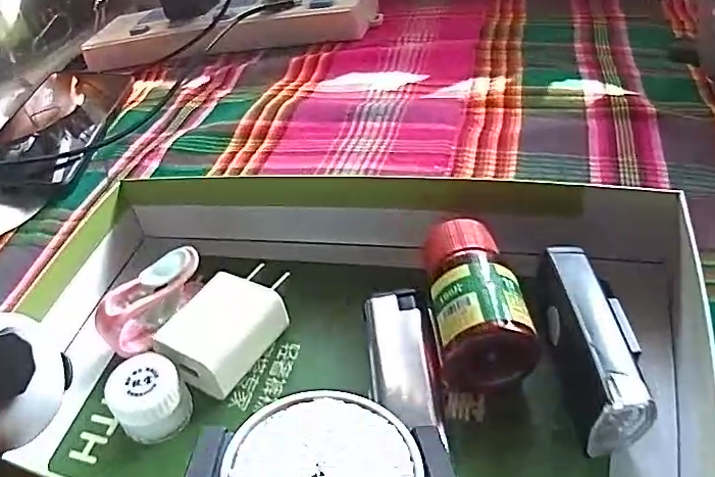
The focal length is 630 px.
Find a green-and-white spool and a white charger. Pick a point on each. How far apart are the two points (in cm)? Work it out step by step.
Green-and-white spool: at (324, 471), depth ~ 9.9 cm
White charger: at (234, 319), depth ~ 21.7 cm
Difference in the image plane ~ 3.5 cm
Depth difference = 21.7 - 9.9 = 11.8 cm
Total distance = sqrt(difference in the image plane**2 + depth difference**2) = sqrt(3.5**2 + 11.8**2) = 12.3 cm
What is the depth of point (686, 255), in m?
0.182
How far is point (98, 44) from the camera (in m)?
0.498
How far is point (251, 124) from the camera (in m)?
0.355
